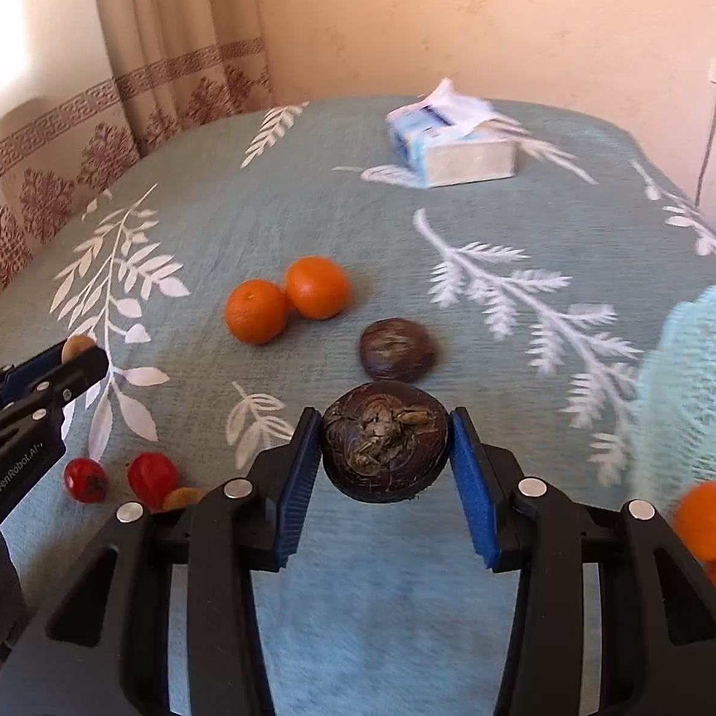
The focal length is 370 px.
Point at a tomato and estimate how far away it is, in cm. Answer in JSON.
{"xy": [84, 479], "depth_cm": 13.6}
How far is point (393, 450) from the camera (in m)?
0.10
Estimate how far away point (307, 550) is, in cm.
13.6
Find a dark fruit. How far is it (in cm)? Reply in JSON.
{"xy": [384, 435], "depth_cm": 10.2}
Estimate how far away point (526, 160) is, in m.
0.35
